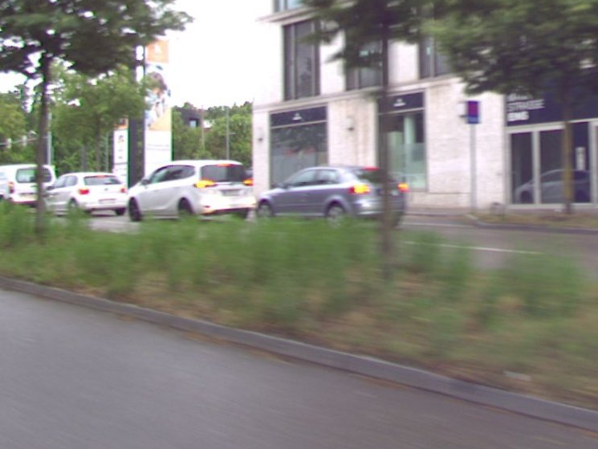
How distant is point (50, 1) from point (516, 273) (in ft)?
33.9

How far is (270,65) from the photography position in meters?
36.2

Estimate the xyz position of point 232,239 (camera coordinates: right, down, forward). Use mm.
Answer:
(-824, 179, 10879)

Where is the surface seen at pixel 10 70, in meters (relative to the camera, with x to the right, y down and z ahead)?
(-4.89, -2.63, 14.84)

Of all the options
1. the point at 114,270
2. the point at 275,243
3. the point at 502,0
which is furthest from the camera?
the point at 114,270

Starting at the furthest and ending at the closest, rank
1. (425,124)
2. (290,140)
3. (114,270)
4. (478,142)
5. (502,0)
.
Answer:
(290,140), (425,124), (478,142), (114,270), (502,0)

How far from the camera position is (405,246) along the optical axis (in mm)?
8253

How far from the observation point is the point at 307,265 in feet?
29.4

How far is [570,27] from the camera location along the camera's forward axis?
580 inches

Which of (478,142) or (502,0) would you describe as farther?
(478,142)

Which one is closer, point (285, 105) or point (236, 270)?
point (236, 270)

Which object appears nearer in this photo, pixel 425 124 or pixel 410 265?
pixel 410 265

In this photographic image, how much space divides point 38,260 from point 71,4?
15.4 ft

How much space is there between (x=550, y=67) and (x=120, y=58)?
8.28m

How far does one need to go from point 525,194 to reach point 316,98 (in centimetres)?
991

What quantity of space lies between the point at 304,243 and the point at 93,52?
750 cm

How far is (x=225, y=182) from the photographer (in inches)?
849

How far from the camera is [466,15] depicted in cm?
835

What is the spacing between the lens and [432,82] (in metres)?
28.2

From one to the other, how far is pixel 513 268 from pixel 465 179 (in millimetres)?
20480

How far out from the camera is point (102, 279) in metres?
10.4

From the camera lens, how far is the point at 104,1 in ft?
46.1

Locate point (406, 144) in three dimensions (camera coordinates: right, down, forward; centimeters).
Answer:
(407, -295, 3006)
